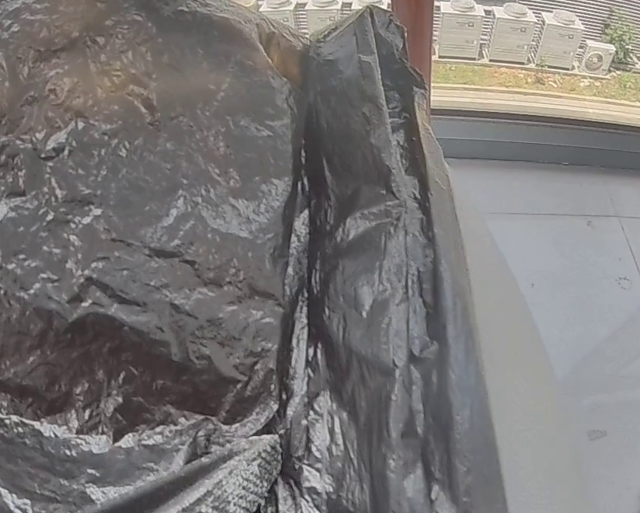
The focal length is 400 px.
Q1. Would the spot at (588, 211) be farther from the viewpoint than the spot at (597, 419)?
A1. Yes

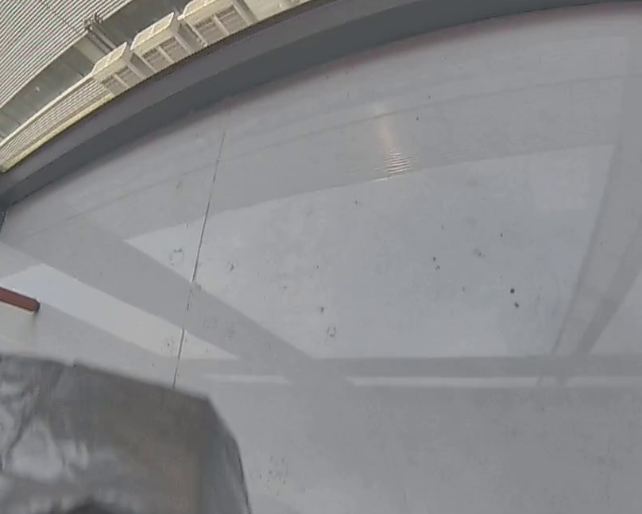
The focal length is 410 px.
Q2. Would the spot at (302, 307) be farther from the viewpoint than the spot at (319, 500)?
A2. Yes

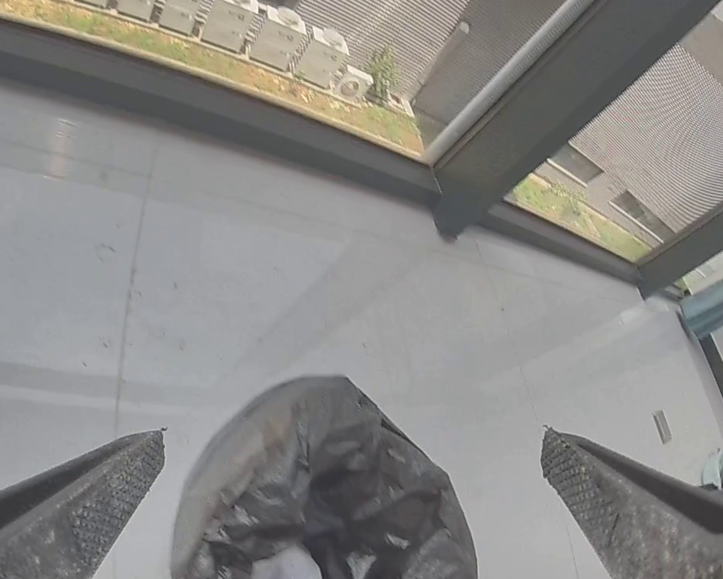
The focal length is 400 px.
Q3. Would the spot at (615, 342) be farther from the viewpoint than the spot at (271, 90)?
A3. Yes

